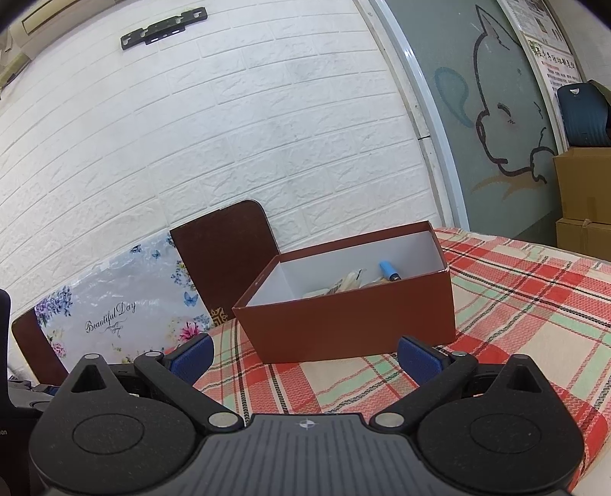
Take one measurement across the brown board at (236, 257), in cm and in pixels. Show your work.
Physical size ~ 20.4 cm
Opposite edges: (191, 279), (275, 239)
Size in pixels = sqrt((275 - 191)**2 + (279 - 239)**2) = 93 px
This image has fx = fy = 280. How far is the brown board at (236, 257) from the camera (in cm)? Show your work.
Distance from the camera = focal length * physical size / size in pixels = 280 * 20.4 / 93 = 61.4 cm
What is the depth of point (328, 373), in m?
0.341
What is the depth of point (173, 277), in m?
0.569
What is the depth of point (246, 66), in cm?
53.6
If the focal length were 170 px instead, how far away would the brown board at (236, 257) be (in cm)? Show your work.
Distance from the camera = focal length * physical size / size in pixels = 170 * 20.4 / 93 = 37.3 cm
